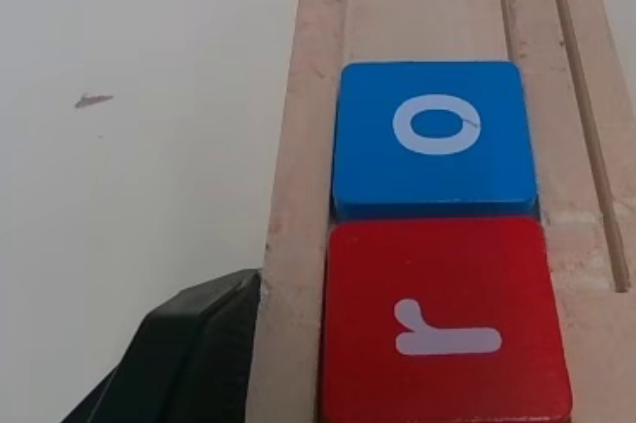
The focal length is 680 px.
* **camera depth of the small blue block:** 10.9cm
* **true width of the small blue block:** 3.1cm
